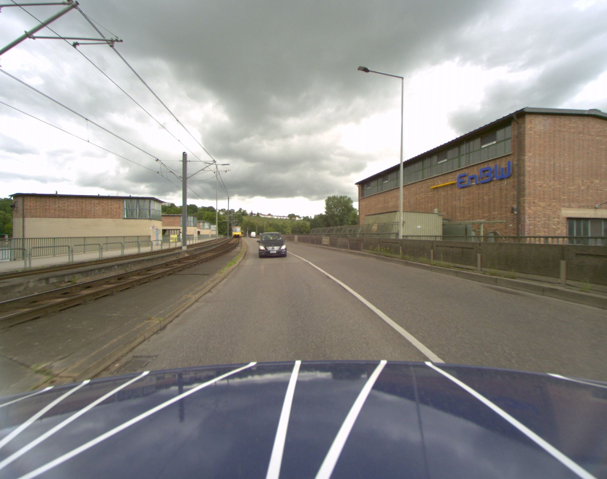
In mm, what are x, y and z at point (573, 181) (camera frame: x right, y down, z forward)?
(17263, -3731, 16448)

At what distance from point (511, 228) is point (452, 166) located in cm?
713

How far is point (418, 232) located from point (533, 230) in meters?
6.43

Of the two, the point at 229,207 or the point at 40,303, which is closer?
the point at 40,303

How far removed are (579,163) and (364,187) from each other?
72.2ft

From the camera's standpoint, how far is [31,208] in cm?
2529

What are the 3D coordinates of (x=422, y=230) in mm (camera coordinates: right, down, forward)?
(8293, -626, 17887)

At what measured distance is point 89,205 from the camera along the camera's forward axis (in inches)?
1047

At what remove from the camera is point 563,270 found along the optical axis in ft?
18.4

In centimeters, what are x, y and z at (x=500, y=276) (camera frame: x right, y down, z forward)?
(539, 100, 706)

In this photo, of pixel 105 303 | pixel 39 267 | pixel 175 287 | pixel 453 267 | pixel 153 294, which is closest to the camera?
pixel 105 303

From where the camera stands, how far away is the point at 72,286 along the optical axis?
7762 millimetres

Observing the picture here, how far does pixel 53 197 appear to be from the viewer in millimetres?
25794

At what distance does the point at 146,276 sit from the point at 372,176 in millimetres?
29331

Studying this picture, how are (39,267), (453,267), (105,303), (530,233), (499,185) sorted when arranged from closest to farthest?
(105,303), (453,267), (39,267), (530,233), (499,185)

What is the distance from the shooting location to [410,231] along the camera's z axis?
1768 cm

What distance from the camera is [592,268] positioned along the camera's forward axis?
16.8ft

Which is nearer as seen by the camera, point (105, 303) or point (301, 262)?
point (105, 303)

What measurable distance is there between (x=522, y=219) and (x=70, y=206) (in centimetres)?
3956

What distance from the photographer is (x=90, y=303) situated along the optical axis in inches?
203

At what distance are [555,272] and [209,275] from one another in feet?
32.2

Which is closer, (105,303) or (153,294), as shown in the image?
(105,303)

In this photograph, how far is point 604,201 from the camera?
1718 cm
